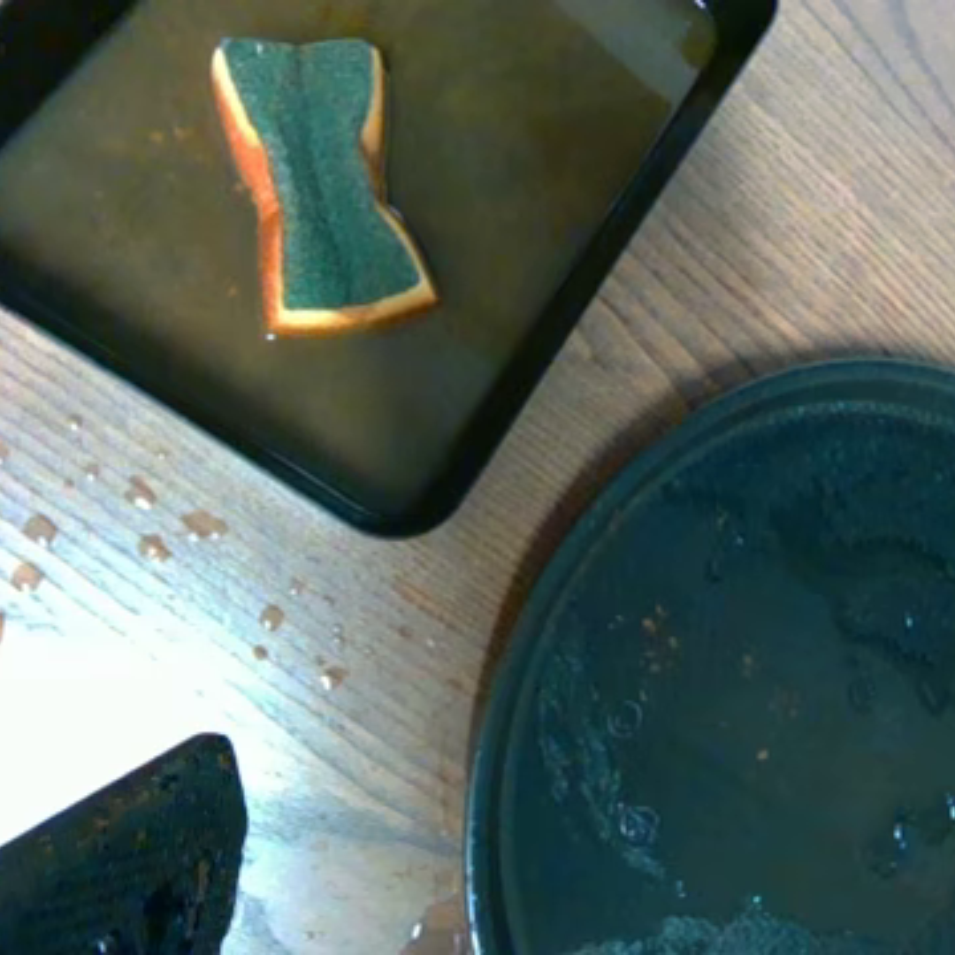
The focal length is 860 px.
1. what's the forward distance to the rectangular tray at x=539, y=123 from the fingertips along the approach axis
11.4 inches
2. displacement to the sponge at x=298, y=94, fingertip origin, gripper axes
left 3.8 inches, up 2.5 inches and forward 9.0 inches
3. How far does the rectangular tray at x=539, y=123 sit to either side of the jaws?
left 1.0 inches
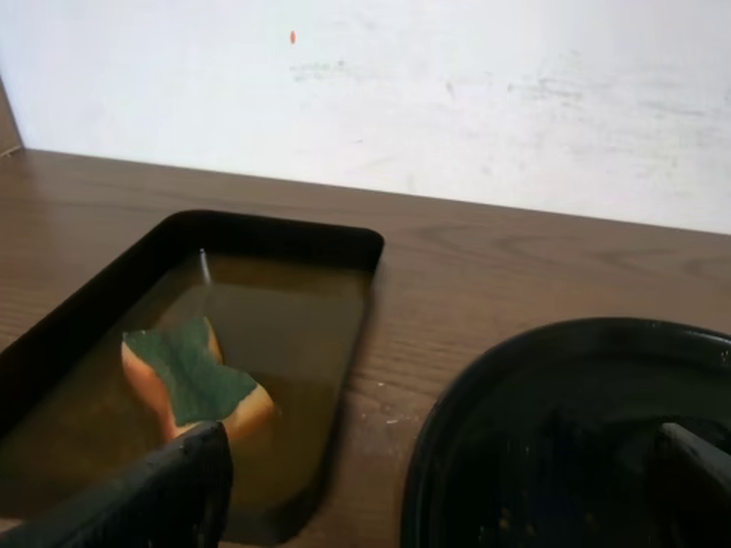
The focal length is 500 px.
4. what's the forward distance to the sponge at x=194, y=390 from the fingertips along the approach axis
5.7 inches
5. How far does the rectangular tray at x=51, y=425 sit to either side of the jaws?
left 8.6 inches
